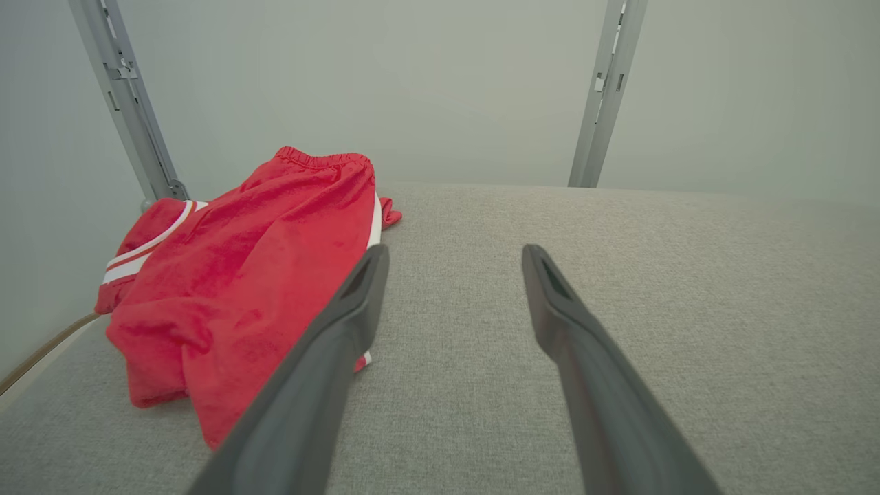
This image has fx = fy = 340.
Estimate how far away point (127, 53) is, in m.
0.66
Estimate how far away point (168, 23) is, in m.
0.64
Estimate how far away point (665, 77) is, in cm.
68.3
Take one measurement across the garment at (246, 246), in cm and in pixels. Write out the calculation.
True span ≈ 26.1 cm
Endpoints: (130, 393), (318, 157)
Span in the image = √((318 − 130)² + (393 − 157)²) = 302 px
